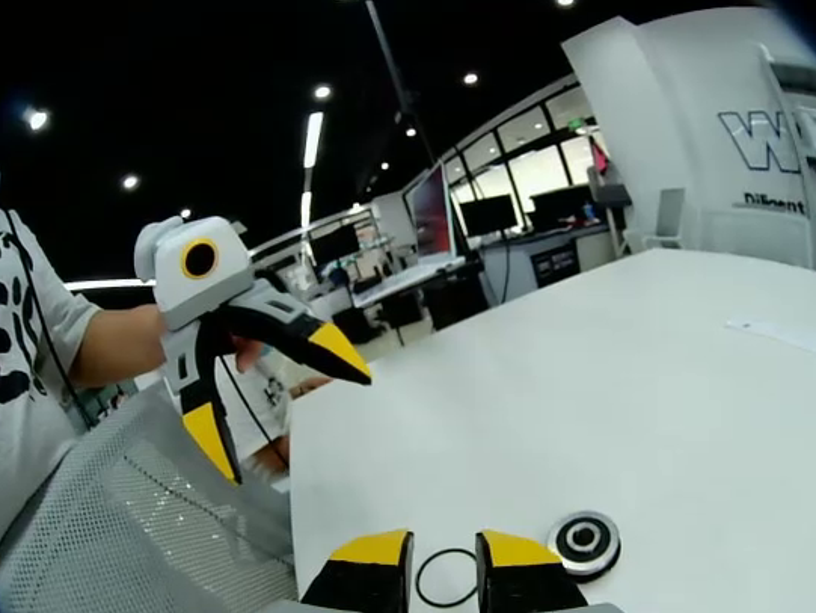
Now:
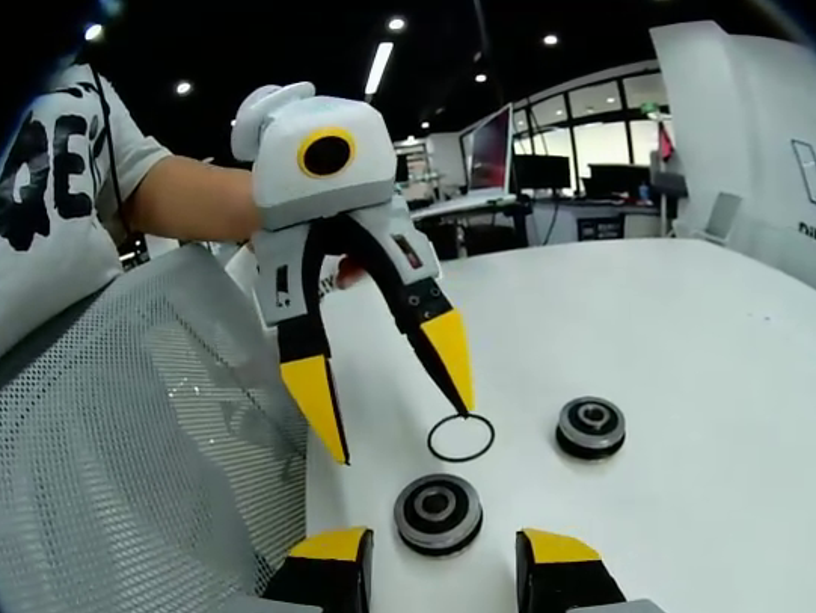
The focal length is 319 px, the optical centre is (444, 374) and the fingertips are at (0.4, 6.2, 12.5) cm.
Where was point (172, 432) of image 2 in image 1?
[170, 597]
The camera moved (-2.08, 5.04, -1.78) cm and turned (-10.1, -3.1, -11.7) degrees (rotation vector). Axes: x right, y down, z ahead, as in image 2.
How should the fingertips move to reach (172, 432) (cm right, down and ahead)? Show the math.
Match in image 1: (170, 597)
Lens distortion: too large to triangulate
Depth ≈ 16.0 cm
Right of the camera ≈ -19.0 cm
Down from the camera ≈ 4.1 cm
From the fingertips = (right, down, depth) − fingertips = (-19.0, 4.1, 16.0) − (0.4, 6.2, 12.5) = (-19.4, -2.1, 3.5) cm
Is that point where the fingertips would close? no
